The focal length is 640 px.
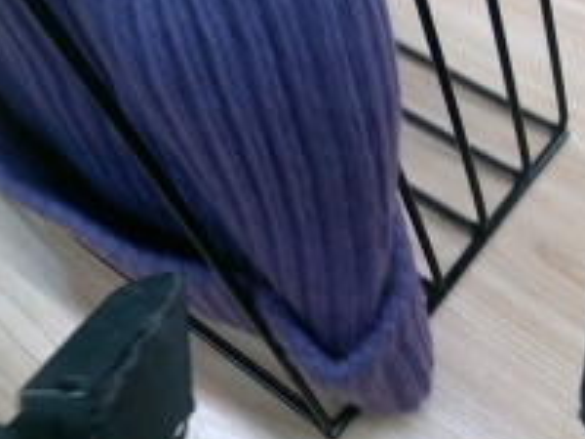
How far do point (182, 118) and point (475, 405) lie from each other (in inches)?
5.62

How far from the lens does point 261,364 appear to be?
0.21m

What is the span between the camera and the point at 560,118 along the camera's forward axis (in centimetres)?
25.3

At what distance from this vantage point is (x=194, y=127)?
10.9cm

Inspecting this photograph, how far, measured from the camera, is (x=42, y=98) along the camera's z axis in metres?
0.17

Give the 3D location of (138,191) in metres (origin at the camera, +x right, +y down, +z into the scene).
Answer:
(-0.040, -0.007, 0.171)

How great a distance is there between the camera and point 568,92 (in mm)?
273

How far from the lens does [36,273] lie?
0.781 feet

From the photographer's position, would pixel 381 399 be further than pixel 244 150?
Yes

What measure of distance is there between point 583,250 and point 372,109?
159 millimetres

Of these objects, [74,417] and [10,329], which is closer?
[74,417]

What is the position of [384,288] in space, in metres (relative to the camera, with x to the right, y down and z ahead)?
(0.022, 0.017, 0.152)

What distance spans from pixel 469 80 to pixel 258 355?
0.15 meters

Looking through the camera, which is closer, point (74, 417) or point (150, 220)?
point (74, 417)

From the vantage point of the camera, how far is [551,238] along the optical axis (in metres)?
0.23

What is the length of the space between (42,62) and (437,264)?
0.434 feet

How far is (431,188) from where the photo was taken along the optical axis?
248 millimetres
